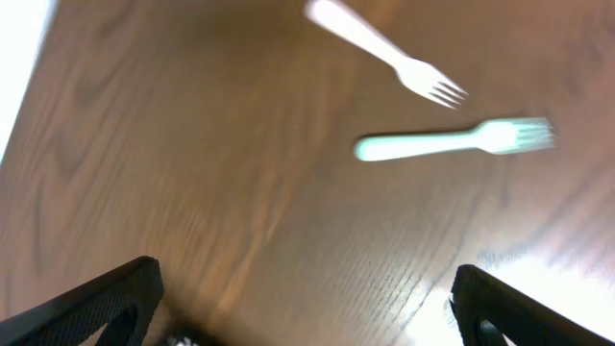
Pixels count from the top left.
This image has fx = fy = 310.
The lateral offset of the white fork near (503, 135) from the gripper fingertips is 18 cm to the right.
The approach depth from the fingertips to the white fork near (503, 135) is about 19 cm.
